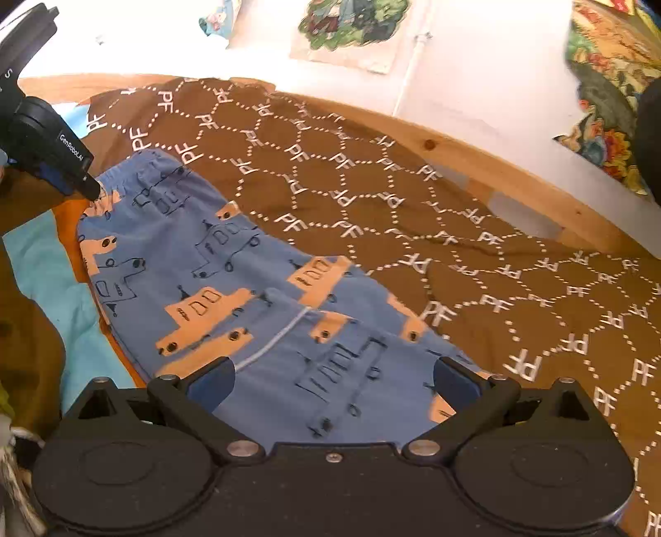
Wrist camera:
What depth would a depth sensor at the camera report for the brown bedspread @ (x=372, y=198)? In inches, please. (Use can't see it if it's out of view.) Around 16.7 in.
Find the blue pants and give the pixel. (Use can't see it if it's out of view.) (x=231, y=280)
